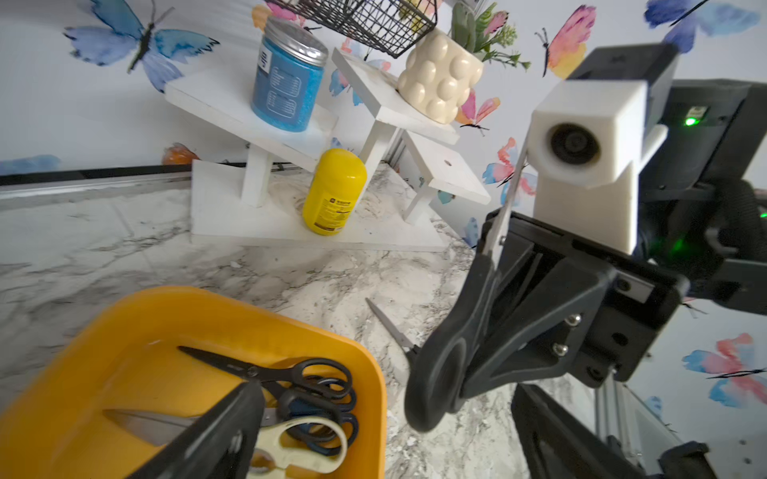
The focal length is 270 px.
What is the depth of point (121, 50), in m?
0.30
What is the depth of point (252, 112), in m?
0.30
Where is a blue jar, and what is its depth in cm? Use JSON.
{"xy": [291, 55], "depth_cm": 26.3}
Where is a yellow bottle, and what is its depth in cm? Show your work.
Pixel: (339, 180)
Opposite edges: (317, 233), (350, 152)
Size in pixels = sqrt((350 - 317)**2 + (233 - 152)**2) = 87 px
Physical size ~ 12.9 cm
Depth = focal length * physical size / size in pixels = 270 * 12.9 / 87 = 40.0 cm
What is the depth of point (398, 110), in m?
0.33
